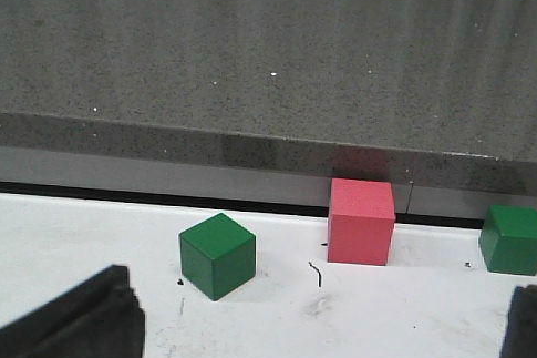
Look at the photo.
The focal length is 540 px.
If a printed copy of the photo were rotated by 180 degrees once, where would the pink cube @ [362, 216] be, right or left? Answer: left
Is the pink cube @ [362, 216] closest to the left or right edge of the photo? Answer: right
